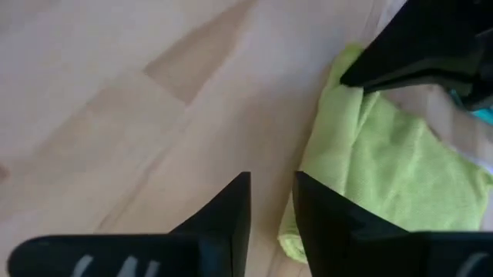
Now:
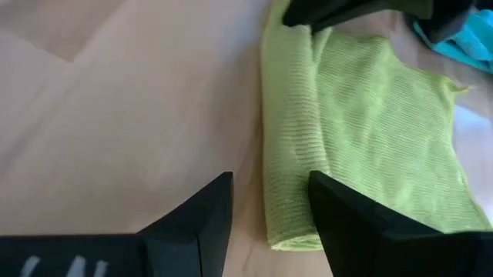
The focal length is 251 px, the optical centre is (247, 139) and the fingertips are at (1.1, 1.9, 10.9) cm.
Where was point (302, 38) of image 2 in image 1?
[354, 97]
